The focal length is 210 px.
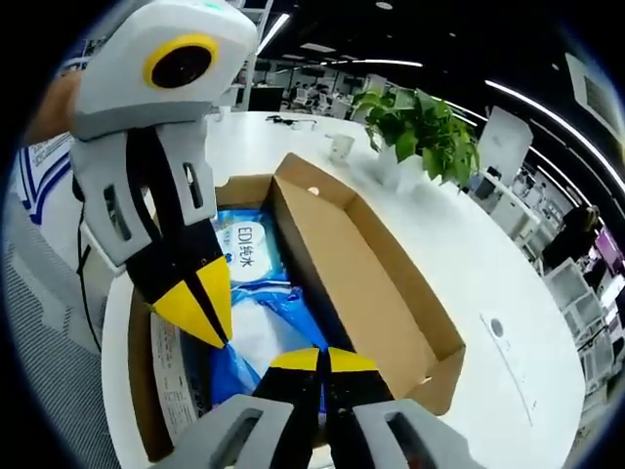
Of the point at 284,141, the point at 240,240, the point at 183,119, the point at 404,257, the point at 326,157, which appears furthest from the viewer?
the point at 284,141

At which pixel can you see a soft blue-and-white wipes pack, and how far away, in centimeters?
(256, 327), 13.4 centimeters

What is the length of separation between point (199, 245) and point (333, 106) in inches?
238.95

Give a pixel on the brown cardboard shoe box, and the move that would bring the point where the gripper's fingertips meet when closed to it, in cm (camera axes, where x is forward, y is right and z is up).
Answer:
[371,283], offset (9.8, 4.4, 1.8)

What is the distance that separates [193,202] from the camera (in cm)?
9.4

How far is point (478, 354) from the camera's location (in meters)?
0.222

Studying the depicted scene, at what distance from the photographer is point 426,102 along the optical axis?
1.021ft

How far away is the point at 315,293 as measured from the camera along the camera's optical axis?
16.4cm

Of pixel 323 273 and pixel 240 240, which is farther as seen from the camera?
pixel 240 240

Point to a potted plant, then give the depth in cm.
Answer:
(420, 132), 37.7 cm

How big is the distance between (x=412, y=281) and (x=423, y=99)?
0.379m

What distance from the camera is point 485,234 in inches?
21.15

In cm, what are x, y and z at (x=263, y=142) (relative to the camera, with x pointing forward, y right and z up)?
(63.2, -20.7, 38.1)

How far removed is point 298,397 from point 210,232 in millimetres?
87

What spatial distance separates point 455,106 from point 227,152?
632.0 centimetres

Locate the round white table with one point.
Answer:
(469, 254)

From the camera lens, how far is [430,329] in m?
0.218

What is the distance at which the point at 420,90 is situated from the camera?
315mm

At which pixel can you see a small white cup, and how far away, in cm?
(342, 147), 56.9 cm

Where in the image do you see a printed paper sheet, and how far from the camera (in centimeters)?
(171, 381), 9.3 centimeters

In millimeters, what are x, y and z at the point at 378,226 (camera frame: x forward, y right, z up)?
(307, 86, 38)

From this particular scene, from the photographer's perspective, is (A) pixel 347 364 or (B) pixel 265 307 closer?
(A) pixel 347 364

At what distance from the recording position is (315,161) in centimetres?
57.1
